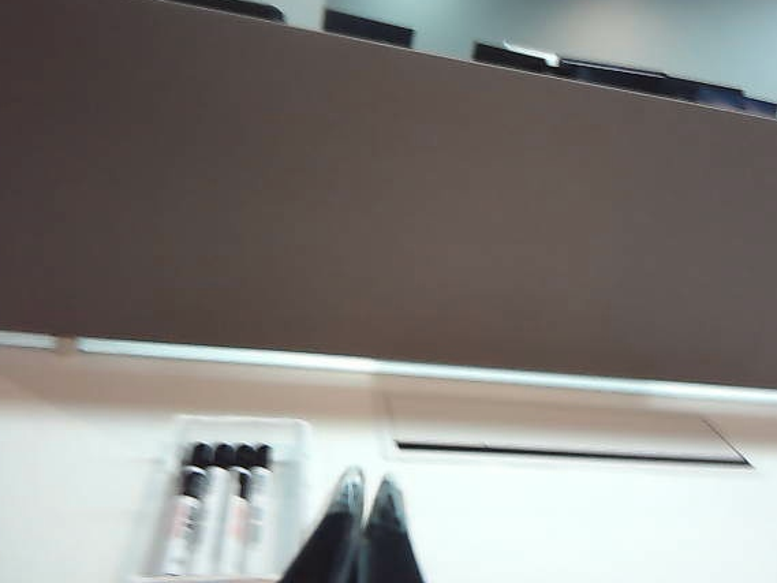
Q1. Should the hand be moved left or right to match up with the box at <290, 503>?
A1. left

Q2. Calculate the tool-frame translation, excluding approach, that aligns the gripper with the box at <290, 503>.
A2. left by 9.1 centimetres, then down by 29.2 centimetres

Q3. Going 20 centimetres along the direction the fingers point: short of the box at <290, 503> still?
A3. yes

